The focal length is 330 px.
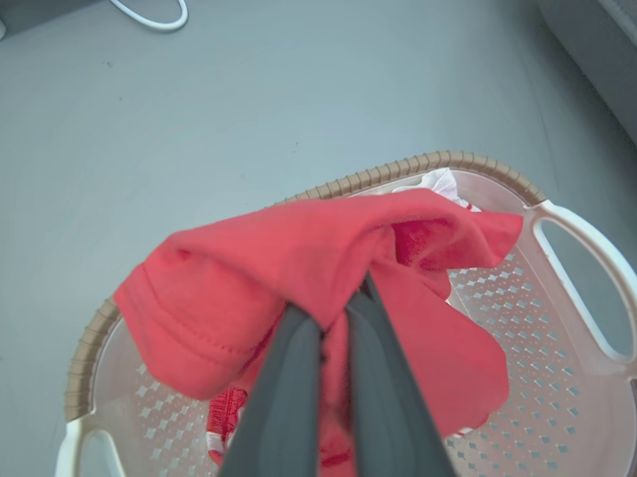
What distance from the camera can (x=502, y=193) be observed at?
206 mm

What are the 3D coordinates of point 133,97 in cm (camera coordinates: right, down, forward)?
(-22.5, -17.3, 40.1)

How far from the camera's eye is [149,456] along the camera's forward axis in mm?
202

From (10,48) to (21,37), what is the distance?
0.02m

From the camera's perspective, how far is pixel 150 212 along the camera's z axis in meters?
0.37

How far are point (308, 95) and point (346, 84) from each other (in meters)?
0.05

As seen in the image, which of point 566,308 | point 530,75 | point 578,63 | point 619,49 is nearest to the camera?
point 566,308

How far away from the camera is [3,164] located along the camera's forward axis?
38.5 cm

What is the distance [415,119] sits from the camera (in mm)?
389

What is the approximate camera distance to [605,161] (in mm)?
371

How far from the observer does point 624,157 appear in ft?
1.22

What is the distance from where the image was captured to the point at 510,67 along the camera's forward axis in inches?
15.96

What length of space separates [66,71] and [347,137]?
36.4cm

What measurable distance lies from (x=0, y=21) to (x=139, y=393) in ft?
1.70

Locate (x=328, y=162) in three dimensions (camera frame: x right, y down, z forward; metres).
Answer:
(0.013, -0.090, 0.378)

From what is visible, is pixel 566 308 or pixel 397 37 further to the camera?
pixel 397 37

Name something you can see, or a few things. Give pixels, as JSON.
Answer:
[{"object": "basket", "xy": [582, 218]}, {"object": "red clothing", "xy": [263, 258]}]

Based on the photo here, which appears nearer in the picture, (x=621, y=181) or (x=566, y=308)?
(x=566, y=308)
